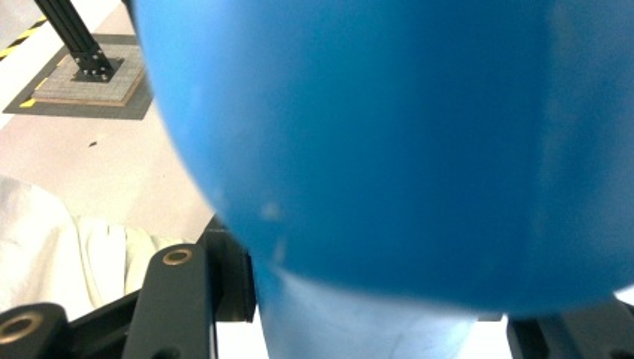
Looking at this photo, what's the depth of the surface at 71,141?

About 1080 millimeters

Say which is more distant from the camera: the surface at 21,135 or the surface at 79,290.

The surface at 21,135

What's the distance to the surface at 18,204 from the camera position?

About 313 millimeters

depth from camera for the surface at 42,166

About 1016 millimeters

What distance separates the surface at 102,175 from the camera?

About 1000 millimeters

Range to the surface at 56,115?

About 1149 millimeters

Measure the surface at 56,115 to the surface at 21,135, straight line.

About 118 millimeters

